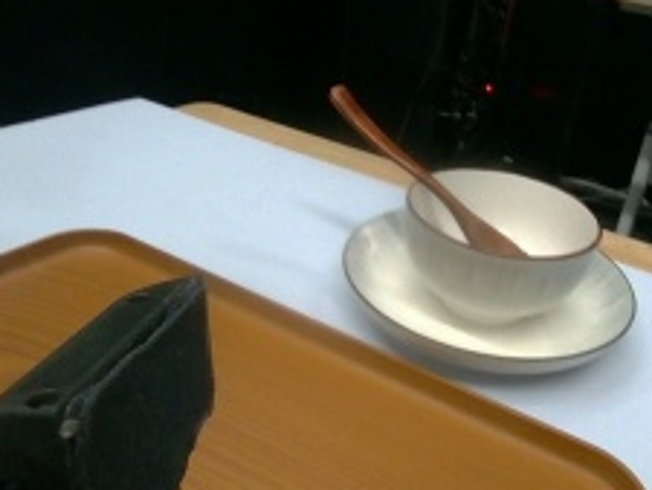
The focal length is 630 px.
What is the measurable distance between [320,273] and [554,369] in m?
0.17

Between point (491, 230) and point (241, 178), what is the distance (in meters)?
0.26

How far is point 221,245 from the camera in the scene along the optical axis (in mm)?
454

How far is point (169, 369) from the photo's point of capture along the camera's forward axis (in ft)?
0.27

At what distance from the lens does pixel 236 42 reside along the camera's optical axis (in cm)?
136.3

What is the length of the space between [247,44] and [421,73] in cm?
56.6

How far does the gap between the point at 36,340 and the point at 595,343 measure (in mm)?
298

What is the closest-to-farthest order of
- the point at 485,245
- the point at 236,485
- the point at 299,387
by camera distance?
the point at 236,485, the point at 299,387, the point at 485,245

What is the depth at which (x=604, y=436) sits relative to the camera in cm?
29.8

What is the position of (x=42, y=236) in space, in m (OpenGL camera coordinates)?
(-0.188, 0.005, -0.449)

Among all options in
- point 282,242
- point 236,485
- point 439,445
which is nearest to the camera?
point 236,485

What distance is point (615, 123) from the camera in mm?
1863

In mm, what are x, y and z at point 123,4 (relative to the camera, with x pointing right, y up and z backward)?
(-331, 399, -1119)

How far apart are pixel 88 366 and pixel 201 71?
130.3 cm

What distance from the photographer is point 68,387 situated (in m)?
0.07

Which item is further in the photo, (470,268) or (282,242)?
(282,242)

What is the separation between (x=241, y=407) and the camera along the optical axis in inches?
12.06

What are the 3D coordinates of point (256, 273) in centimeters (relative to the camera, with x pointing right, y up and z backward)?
(-4.4, -1.9, -42.0)

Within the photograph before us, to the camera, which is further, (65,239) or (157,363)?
(65,239)

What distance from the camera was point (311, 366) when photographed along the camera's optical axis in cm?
33.4

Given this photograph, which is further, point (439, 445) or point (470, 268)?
point (470, 268)

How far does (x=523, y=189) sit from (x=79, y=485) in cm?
37.3

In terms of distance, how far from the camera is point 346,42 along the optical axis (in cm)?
163.8
